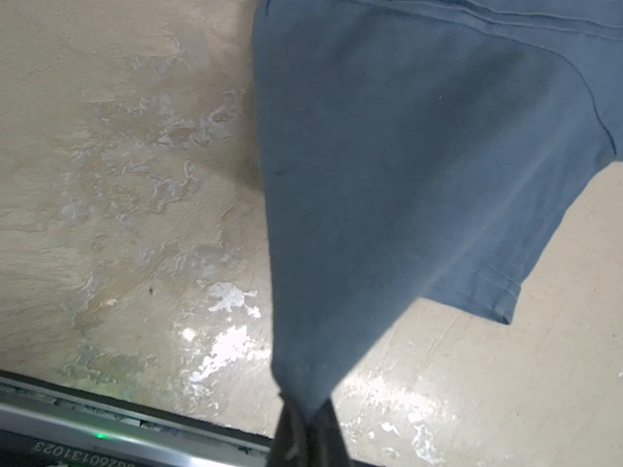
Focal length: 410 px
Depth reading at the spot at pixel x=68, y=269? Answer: Roughly 18.7 cm
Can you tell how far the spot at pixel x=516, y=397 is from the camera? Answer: Roughly 24.4 cm
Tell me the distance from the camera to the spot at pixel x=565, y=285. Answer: Roughly 24.3 cm
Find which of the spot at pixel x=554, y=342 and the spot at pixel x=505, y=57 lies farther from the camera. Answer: The spot at pixel x=554, y=342
